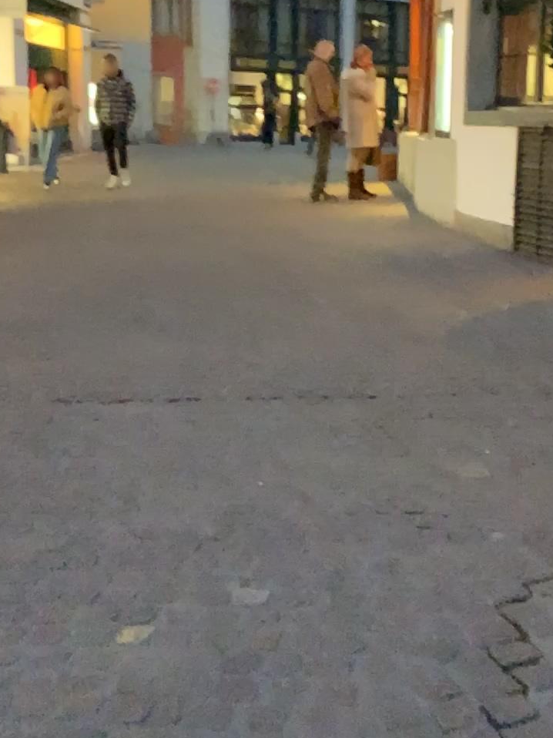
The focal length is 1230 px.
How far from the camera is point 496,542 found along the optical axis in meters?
3.30

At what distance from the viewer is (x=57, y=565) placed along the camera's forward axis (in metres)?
3.38

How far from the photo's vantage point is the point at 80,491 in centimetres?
395

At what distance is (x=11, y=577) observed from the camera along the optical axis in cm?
334

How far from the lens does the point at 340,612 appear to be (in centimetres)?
297

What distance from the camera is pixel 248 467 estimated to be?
405cm

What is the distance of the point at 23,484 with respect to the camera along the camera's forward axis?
4.05m

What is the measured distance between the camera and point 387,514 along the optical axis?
141 inches
